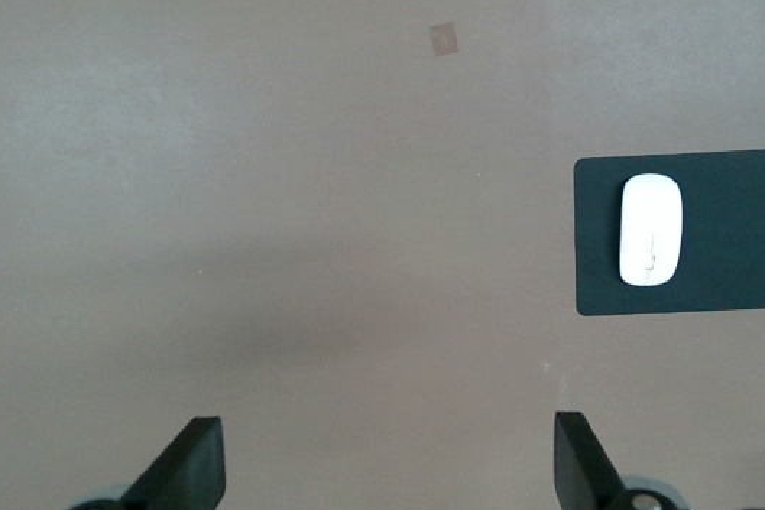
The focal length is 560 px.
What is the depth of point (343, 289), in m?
0.59
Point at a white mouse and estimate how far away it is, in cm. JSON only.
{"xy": [651, 198], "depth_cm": 54.3}
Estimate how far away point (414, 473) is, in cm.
61.3
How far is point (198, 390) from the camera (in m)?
0.61
